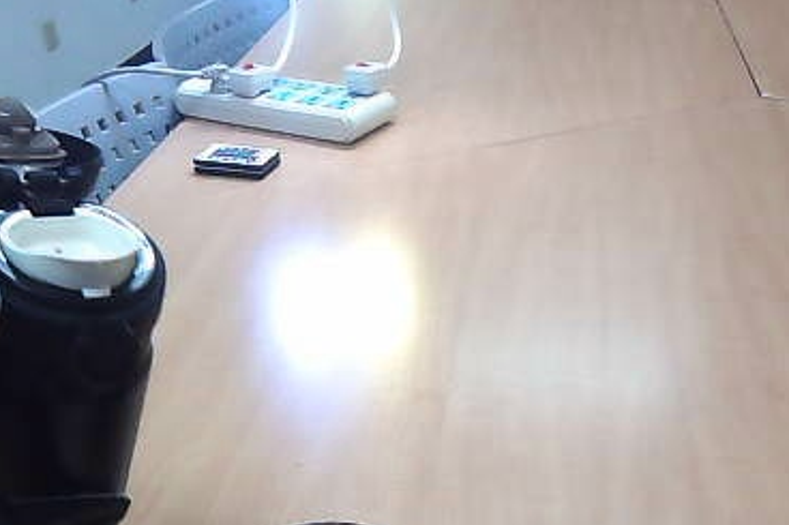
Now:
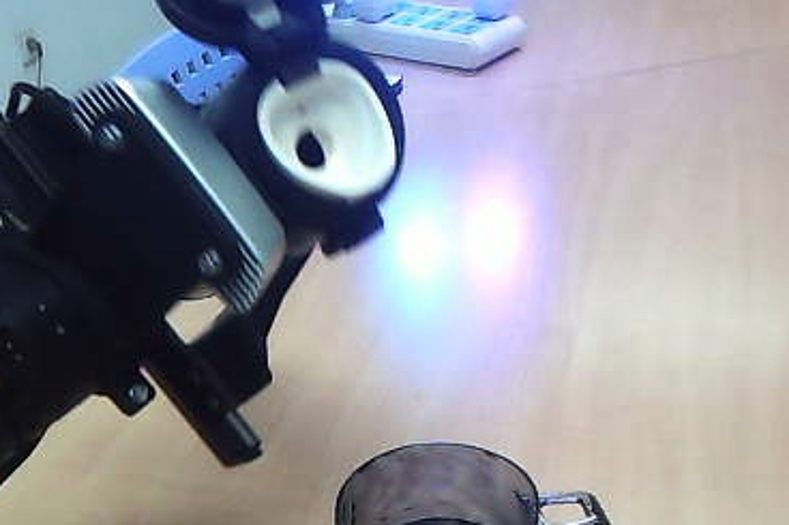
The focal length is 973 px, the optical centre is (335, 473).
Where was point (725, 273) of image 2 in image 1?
[585, 334]
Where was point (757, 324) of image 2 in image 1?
[615, 383]
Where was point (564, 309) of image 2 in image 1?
[437, 373]
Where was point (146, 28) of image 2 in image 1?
[33, 97]
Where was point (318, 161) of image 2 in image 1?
moved
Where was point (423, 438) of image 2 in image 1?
[303, 505]
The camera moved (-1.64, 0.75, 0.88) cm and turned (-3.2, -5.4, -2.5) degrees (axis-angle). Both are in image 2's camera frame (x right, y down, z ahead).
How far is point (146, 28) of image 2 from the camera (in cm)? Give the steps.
Match in image 1: (33, 97)
Lens distortion: small
Corrected for the turn = (33, 97) rotated by (3.2, 5.4, 2.5) degrees = (143, 32)
Shift in y = 32 − 28 = 4 px, too small to triangulate
Depth by eye ≈ 350.5 cm
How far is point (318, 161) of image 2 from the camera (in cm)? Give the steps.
Match in image 1: it moved, so can't triangulate
Depth by eye ≈ 32.2 cm
